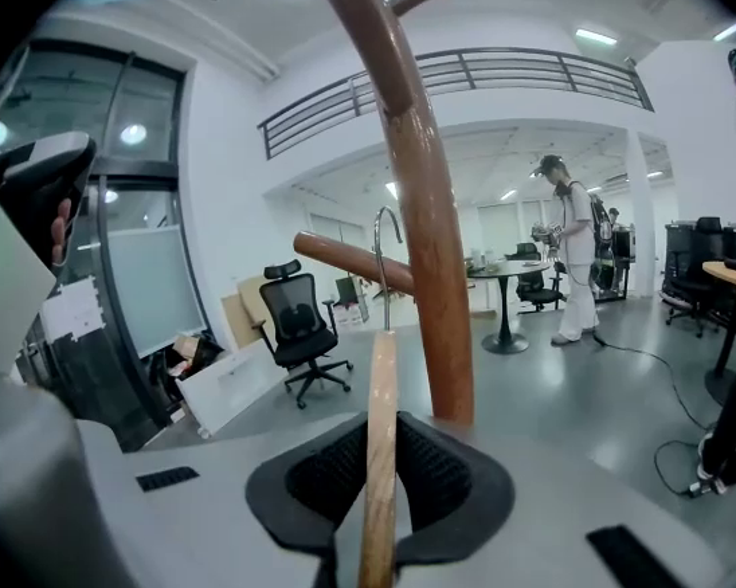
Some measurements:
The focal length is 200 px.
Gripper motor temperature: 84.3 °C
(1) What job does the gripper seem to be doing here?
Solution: Handling a hanger at a wooden rack
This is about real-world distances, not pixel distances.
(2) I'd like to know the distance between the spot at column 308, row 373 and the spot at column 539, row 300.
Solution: 310 cm
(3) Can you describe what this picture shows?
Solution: A wide-angle view of a bright white office shows a dark gripper around a pale wooden piece with a metal hook, in front of a brown wooden post, with black chairs, tables and a standing person behind.
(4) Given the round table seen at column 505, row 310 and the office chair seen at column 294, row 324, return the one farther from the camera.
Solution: The office chair
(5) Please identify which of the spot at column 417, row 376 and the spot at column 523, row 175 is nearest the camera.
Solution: The spot at column 417, row 376
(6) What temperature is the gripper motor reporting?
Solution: The gripper motor is reporting 84.3 °C.
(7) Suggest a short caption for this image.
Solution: Gripper at a wooden rack in an office
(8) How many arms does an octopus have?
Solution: Eight
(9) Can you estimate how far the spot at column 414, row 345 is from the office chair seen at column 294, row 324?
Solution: 150 cm
